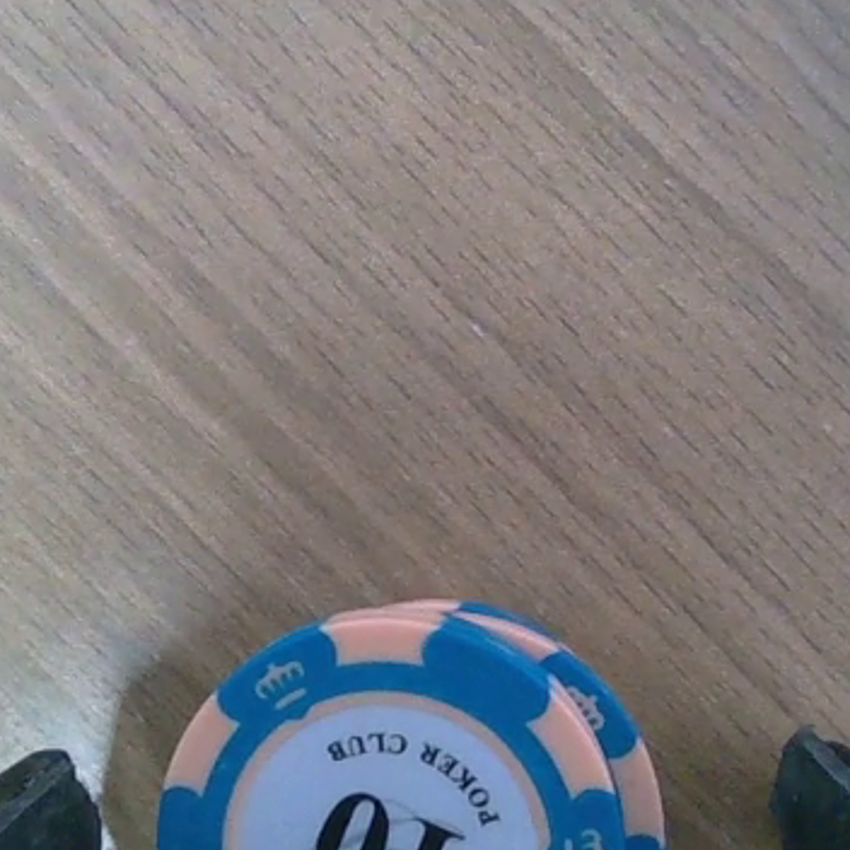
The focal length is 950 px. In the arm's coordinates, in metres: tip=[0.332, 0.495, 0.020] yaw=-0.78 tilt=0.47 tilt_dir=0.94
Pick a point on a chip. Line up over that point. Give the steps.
Chip: at (389, 827)
Going straight down, the gripper lands at: (438, 799)
Gap right in the picture ≈ -0.003 m
Gap up in the picture ≈ 0.003 m
Picture right, in the arm's axes = (cos(yaw), sin(yaw)) = (cos(-0.78), sin(-0.78)) = (0.711, -0.703)
Picture up, in the arm's axes = (-sin(yaw), cos(yaw)) = (0.703, 0.711)
Move = gap right × picture right + gap up × picture up = -0.003 × (0.711, -0.703) + 0.003 × (0.703, 0.711) = (0.000, 0.004) m
Goal = tip + move = (0.332, 0.495) + (0.000, 0.004) = (0.332, 0.499) m
Distance to move = √(0.000² + 0.004²) = 0.004 m
Lined up already (within 0.02 m)? 0.004 < 0.02, so yes
